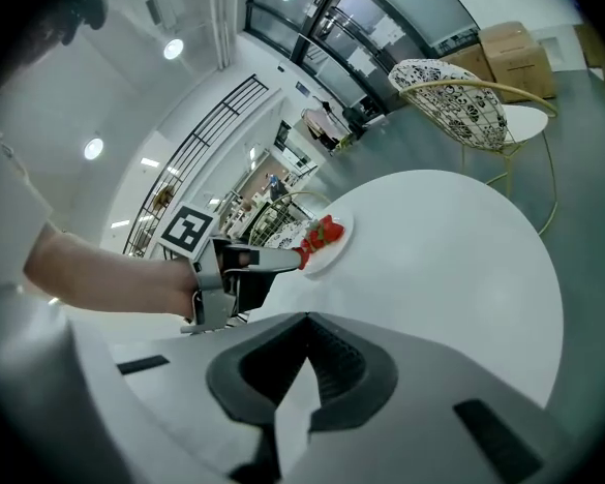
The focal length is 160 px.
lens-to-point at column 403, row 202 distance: 0.20 metres
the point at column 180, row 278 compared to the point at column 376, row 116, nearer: The point at column 180, row 278
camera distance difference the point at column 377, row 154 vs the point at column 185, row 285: 1.99 metres
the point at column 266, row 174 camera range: 4.68 metres
